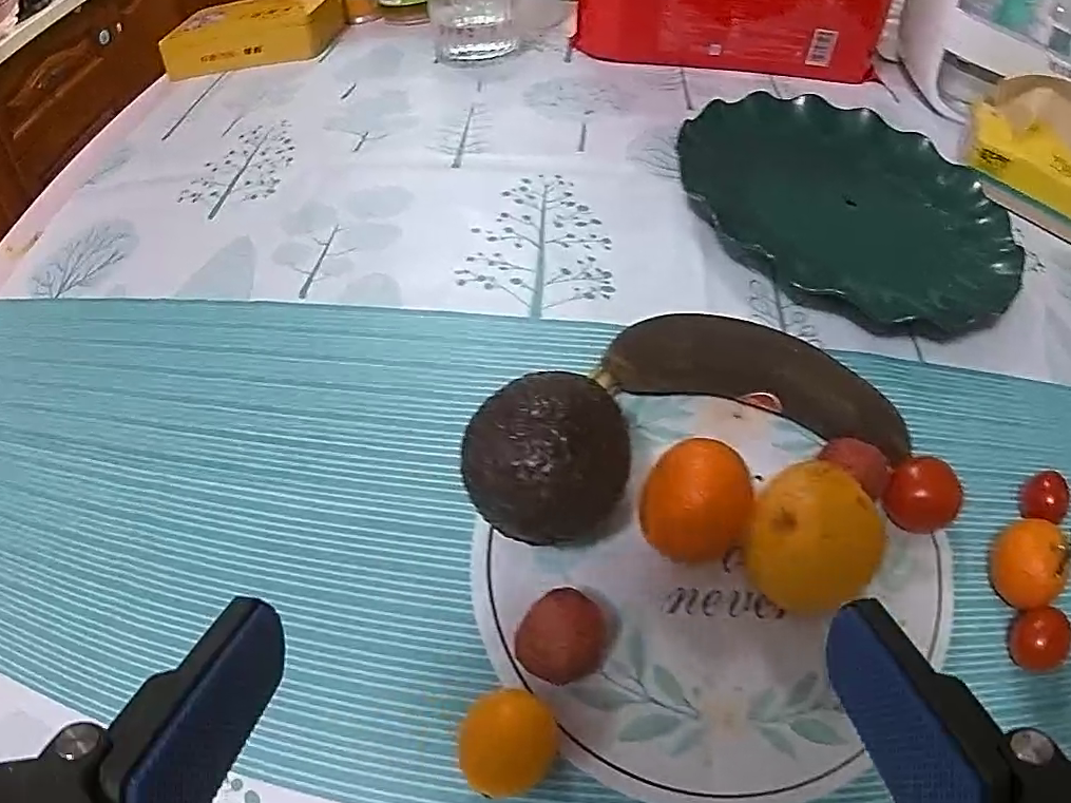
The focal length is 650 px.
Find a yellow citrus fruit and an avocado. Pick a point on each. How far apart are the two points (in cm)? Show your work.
Yellow citrus fruit: at (818, 536), depth ≈ 20.2 cm
Avocado: at (542, 460), depth ≈ 21.2 cm
Offset across the image ≈ 9.5 cm
Depth offset = 21.2 − 20.2 = 1.0 cm
Straight-line distance = √(offset across the image² + depth offset²) = √(9.5² + 1.0²) = 9.6 cm
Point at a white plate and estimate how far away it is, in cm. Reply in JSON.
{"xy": [707, 712], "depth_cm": 21.2}
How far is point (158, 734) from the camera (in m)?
0.067
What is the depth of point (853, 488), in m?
0.212
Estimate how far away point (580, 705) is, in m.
0.214
